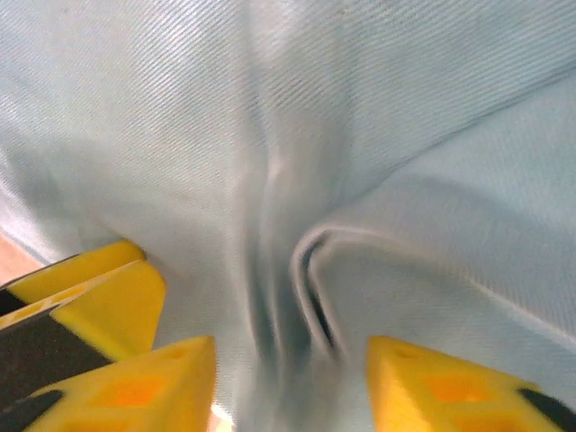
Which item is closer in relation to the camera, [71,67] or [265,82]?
[265,82]

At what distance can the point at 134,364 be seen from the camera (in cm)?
7.4

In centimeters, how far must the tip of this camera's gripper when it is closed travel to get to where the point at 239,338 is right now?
9.7

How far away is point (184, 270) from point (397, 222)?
12.1 centimetres

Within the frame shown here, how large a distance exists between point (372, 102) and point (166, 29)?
0.266ft

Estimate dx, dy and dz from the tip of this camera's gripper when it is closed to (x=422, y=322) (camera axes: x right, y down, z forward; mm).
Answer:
(48, 2, 35)

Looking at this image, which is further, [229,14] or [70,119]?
[70,119]

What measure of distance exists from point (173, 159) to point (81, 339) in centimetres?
9.0

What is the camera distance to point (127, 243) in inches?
7.87

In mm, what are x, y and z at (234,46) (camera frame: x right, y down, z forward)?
(-18, -59, 121)

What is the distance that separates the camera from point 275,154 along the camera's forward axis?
0.134m

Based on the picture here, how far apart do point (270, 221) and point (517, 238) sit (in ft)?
0.289

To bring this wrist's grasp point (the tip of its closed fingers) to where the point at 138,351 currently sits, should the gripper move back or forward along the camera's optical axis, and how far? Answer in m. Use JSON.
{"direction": "forward", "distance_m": 0.023}

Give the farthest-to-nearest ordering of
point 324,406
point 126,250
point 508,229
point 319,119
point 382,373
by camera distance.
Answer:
point 126,250, point 324,406, point 319,119, point 508,229, point 382,373

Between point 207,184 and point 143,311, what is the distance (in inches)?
2.45

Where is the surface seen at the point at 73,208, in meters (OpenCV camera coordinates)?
(-0.141, -0.008, 0.230)

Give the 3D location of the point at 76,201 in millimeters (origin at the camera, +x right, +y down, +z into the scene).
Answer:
(-135, -12, 225)

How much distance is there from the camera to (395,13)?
0.097 meters

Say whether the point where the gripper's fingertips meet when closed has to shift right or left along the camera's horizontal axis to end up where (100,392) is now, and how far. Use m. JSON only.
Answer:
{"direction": "left", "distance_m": 0.036}

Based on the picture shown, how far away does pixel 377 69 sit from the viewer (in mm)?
106

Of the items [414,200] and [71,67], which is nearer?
[414,200]

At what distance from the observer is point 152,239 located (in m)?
0.196

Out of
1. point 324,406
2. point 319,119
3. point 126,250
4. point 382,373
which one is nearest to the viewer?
point 382,373

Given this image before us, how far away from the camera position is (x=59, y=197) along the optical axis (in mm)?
235

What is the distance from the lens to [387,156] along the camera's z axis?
116 millimetres

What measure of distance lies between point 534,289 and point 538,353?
0.081 ft

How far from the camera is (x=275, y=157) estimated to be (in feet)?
0.442
